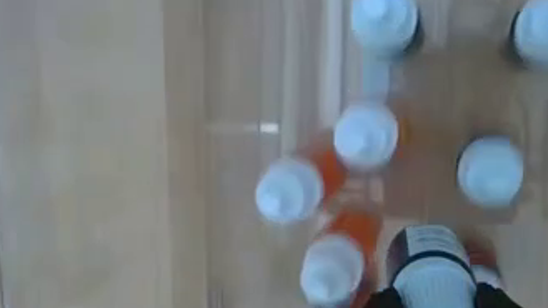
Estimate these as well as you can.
As the crow flies, the food coloring bottle at column 433, row 292 to the point at column 412, row 188 is 8 cm.
The scene depth at the food coloring bottle at column 433, row 292 is 9 cm.
The z-distance from the camera to the point at column 62, row 275 is 22 cm.
Seen from the camera, the point at column 37, row 70 lies at a depth of 21 cm.
From the lens, the point at column 412, row 188 is about 17 cm away.
The point at column 400, row 149 lies at roughly 17 cm from the camera.
The segment joining the point at column 249, row 248 and the point at column 32, row 9 has a length of 11 cm.
